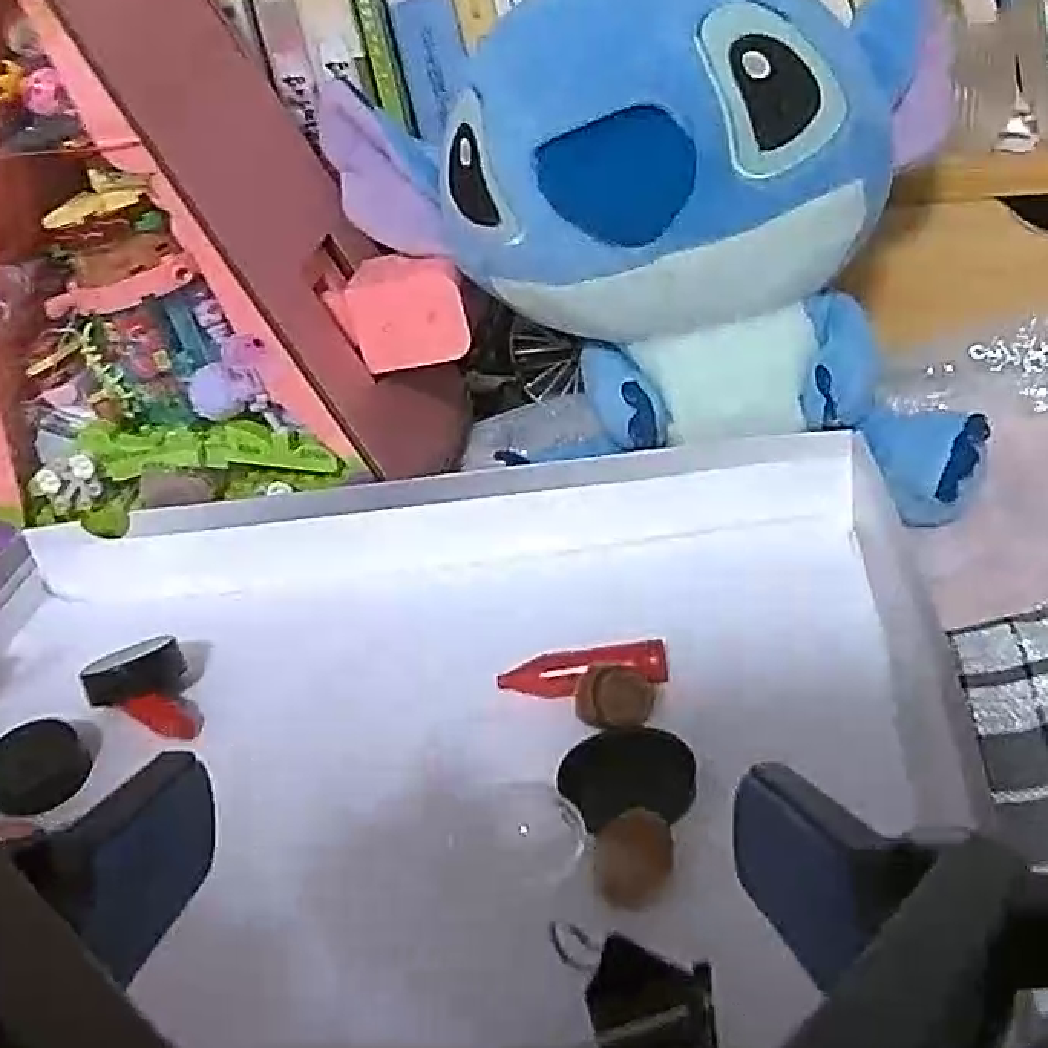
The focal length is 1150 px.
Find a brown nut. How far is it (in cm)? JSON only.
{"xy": [633, 854], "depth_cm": 23.4}
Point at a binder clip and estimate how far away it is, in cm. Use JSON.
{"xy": [653, 1004], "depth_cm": 18.1}
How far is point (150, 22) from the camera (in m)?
0.346
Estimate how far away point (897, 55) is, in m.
0.327
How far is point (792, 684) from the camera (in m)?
0.284
